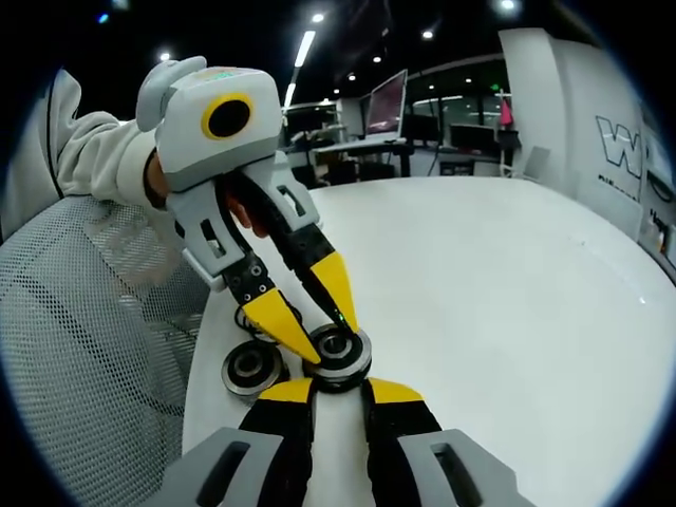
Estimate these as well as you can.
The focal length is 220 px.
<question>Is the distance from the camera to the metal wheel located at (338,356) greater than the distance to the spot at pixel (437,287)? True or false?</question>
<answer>False.</answer>
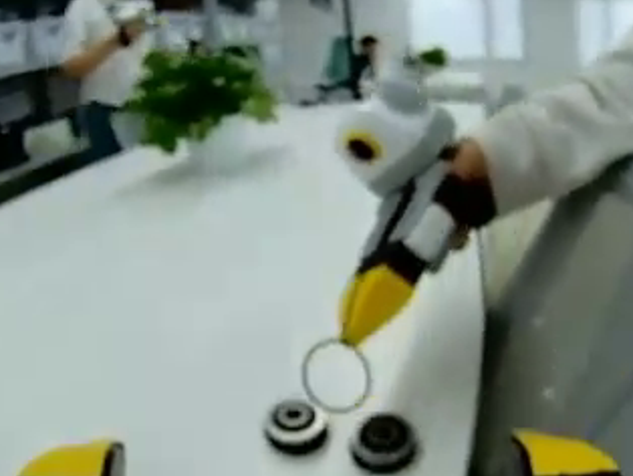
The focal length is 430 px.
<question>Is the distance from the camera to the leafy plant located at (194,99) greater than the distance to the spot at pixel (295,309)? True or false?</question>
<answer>True.</answer>
